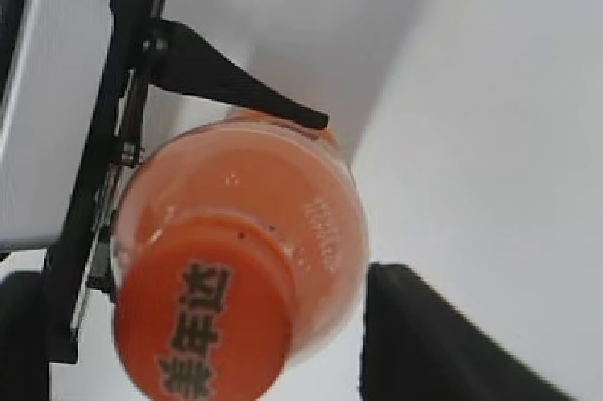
how far away is the cap located at (205,336) from the camera in this shot
Answer:
11.8 centimetres.
